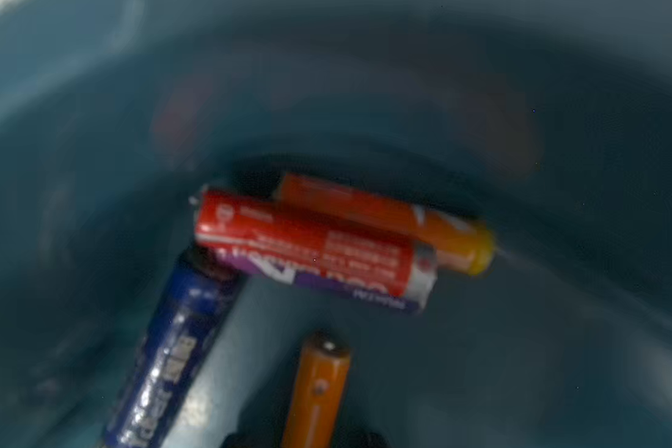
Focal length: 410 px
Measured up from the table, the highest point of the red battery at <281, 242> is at 17 millimeters.
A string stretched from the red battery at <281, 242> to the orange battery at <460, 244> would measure 34 millimeters.
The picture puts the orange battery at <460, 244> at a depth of 78 millimeters.
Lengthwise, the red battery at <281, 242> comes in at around 44 millimeters.
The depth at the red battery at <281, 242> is 73 millimeters.
